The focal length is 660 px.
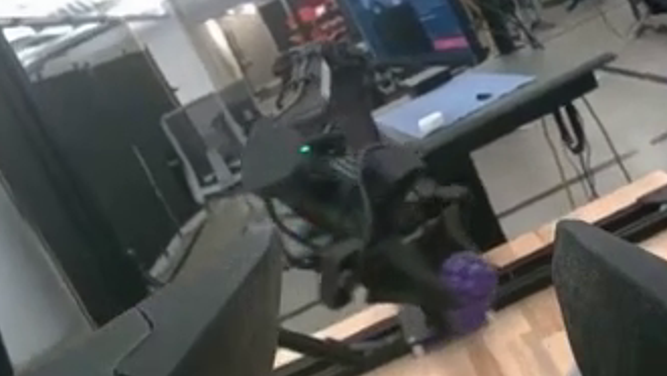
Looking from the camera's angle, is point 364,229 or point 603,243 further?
point 364,229

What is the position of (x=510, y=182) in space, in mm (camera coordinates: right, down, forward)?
(985, -31, 3627)

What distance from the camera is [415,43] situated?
1379 mm

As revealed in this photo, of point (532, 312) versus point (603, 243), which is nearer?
point (603, 243)

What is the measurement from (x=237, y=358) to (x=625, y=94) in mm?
4456

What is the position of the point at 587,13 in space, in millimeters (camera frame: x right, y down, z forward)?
(2150, -1479, 5377)

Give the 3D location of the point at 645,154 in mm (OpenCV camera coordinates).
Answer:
(1557, -167, 3206)

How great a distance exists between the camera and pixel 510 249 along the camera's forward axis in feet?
3.335

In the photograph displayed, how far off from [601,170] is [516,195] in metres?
0.442

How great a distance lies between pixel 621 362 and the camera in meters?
0.084

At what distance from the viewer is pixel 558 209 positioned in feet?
10.103

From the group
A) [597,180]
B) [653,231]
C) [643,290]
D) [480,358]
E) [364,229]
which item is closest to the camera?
[643,290]

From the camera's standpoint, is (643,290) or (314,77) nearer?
(643,290)

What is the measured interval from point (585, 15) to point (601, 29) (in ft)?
0.630

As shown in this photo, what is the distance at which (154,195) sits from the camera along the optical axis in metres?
4.594

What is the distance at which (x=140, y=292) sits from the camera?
88.9cm

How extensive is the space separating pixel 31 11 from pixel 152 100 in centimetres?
99.8

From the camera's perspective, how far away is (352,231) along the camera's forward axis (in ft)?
1.905

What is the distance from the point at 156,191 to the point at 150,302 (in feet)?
15.427

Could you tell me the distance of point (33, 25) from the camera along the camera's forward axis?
14.701 feet

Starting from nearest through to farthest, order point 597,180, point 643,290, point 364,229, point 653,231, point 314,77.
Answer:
point 643,290
point 364,229
point 314,77
point 653,231
point 597,180

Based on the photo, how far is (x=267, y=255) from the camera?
0.094m

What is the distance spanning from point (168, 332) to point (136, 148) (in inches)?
185.00
